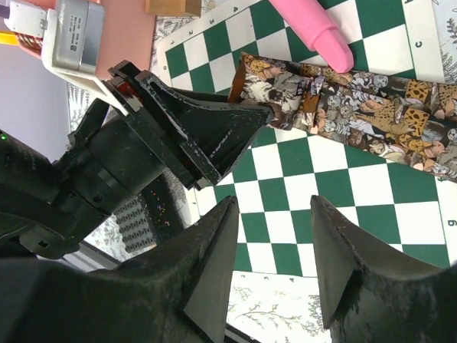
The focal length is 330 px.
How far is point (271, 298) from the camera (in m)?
0.395
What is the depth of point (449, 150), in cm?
25.4
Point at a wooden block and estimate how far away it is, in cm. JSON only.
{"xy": [181, 4], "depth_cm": 37.6}
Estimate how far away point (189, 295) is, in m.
0.069
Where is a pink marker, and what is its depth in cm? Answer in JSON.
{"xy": [293, 1], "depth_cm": 28.8}
